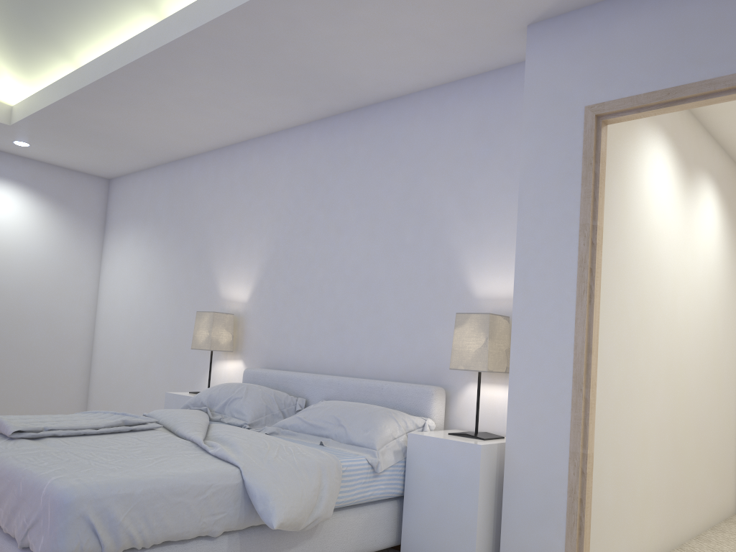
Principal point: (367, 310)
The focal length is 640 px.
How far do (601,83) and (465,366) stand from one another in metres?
1.36

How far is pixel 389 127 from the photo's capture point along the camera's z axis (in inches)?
151

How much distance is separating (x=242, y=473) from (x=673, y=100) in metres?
2.16

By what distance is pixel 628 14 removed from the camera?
2599 millimetres

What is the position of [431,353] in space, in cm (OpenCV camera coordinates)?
(35, 24, 346)

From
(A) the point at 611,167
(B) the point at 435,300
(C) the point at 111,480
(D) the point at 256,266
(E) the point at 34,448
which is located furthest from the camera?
(D) the point at 256,266

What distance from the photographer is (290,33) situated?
3133 mm

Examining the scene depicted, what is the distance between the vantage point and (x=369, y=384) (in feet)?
11.5

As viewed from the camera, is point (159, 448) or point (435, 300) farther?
point (435, 300)

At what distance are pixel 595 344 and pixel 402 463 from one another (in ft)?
3.39

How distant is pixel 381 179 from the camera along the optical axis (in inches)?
151

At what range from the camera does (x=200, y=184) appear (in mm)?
5155

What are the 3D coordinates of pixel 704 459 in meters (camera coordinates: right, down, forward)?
(2.09, 0.93, 3.96)

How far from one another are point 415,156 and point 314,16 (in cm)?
100

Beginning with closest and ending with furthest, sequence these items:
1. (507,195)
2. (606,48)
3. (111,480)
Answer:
(111,480) < (606,48) < (507,195)

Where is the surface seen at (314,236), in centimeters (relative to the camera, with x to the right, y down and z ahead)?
(-35, -49, 418)

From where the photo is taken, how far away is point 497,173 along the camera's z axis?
3.29 m

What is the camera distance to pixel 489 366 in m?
2.91

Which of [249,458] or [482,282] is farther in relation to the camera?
[482,282]

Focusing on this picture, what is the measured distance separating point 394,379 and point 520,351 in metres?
1.01

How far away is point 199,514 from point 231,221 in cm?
303

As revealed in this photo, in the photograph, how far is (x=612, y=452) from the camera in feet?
9.35

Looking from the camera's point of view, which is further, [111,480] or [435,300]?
[435,300]
